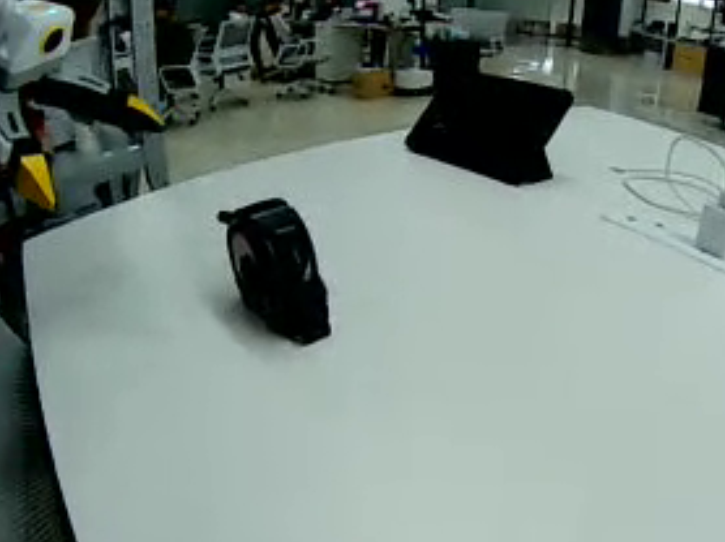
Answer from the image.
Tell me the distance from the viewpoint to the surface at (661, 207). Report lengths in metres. 0.629 m
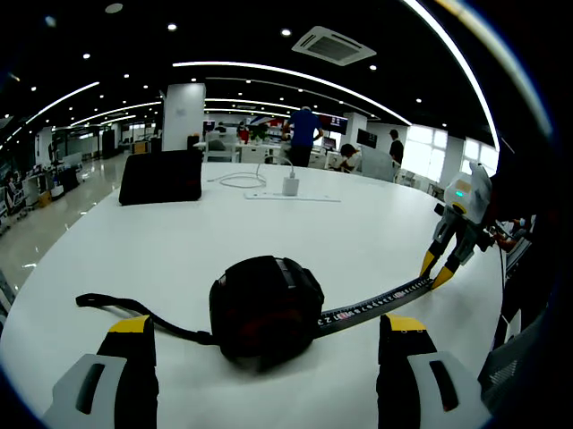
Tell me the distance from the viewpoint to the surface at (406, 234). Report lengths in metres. 0.409 m
